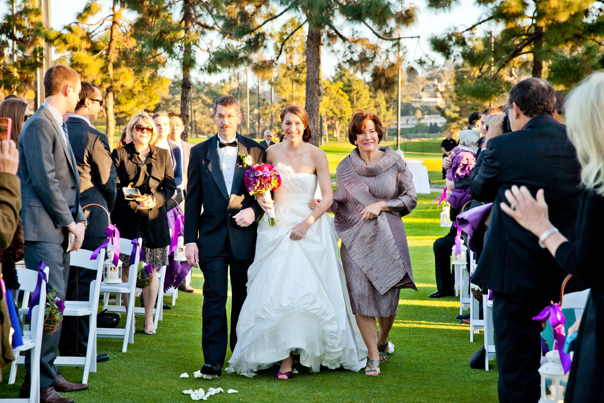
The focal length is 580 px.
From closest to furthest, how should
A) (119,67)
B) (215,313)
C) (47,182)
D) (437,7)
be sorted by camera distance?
(47,182)
(215,313)
(437,7)
(119,67)

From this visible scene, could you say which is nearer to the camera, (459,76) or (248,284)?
(248,284)

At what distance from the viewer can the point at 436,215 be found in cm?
1773

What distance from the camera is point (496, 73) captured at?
610 inches

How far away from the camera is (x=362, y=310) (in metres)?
4.93

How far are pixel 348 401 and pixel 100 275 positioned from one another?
2178 mm

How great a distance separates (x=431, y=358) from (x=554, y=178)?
2780 millimetres

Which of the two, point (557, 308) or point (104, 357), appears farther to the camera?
point (104, 357)

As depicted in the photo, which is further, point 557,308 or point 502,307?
point 502,307

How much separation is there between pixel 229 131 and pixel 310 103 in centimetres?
1261

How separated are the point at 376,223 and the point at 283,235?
0.84m

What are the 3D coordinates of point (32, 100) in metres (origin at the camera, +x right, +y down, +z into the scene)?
(-37.28, -13.97, 79.94)

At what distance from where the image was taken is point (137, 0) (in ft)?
62.4

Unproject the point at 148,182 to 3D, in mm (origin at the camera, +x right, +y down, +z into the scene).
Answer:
(-1599, -198, 6016)

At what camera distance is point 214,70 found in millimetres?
17062

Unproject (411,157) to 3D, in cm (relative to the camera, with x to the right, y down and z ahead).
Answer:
(881, -358, 4656)

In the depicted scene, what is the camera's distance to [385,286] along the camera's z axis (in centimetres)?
491

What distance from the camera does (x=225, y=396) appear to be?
4.23m

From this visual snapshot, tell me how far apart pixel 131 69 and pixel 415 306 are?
56.7 ft

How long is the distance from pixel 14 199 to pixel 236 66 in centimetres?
1503

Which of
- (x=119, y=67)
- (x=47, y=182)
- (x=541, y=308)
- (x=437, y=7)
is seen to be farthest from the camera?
(x=119, y=67)

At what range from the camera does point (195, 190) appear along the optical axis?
15.8 feet

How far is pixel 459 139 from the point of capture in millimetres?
5926
